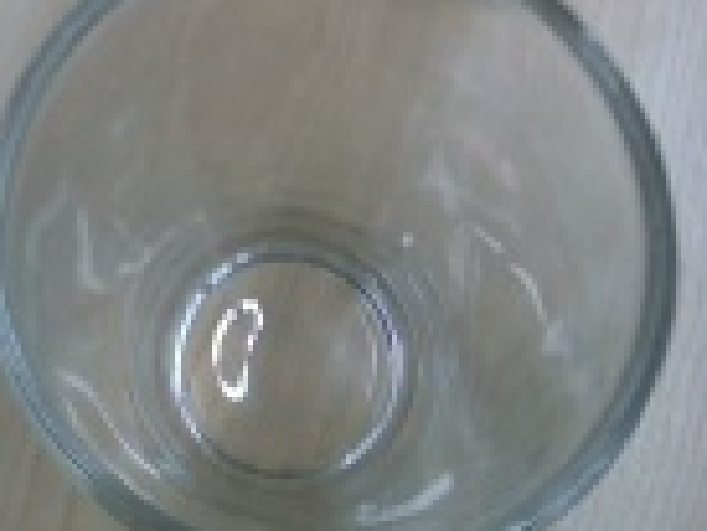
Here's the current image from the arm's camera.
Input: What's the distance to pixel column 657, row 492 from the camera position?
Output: 21.2cm
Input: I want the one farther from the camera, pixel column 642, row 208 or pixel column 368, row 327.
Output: pixel column 368, row 327
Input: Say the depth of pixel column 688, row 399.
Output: 21.6cm
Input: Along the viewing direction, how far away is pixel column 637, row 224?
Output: 11.0cm
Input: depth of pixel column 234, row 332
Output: 20.3cm
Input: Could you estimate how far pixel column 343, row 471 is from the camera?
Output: 20.1cm
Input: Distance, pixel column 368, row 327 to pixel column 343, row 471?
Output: 2.6cm
